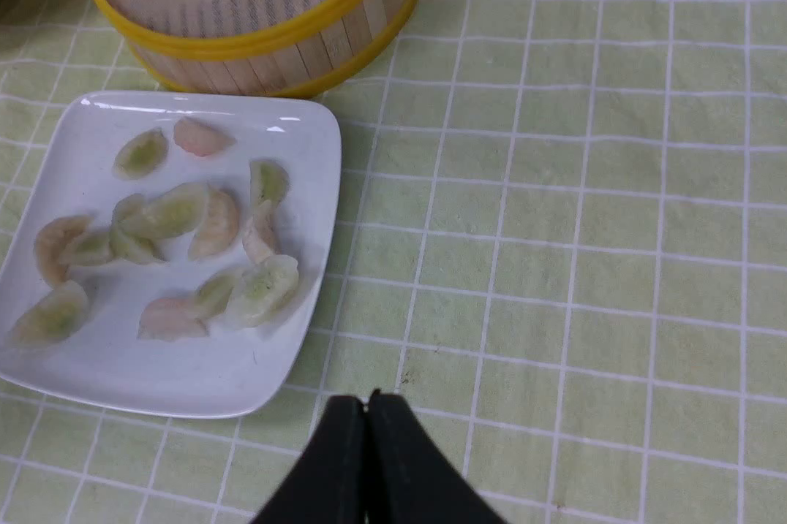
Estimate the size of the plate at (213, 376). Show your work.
Actual size ≈ 23.8 cm
Edge pixels: (129, 410), (192, 94)
Apparent size = sqrt((192 - 129)^2 + (410 - 94)^2) = 322 px
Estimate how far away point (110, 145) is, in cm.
51.9
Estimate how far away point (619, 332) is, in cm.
39.3
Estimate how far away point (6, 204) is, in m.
0.534
